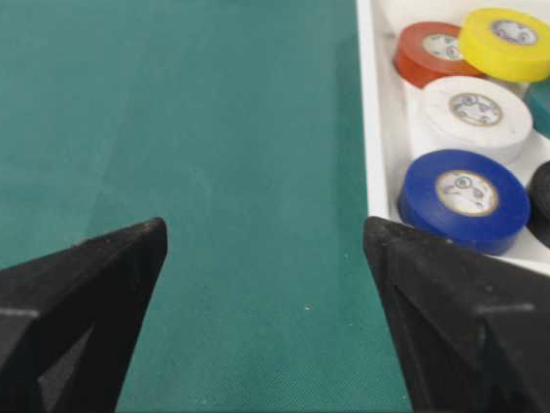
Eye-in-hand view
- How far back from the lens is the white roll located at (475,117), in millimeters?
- 429 millimeters
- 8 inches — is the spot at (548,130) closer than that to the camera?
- No
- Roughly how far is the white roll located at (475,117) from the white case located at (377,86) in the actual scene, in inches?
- 2.9 inches
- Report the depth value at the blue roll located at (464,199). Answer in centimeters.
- 37.5 centimeters
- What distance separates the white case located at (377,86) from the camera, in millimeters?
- 409 millimeters
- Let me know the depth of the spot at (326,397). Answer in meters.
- 0.301 meters
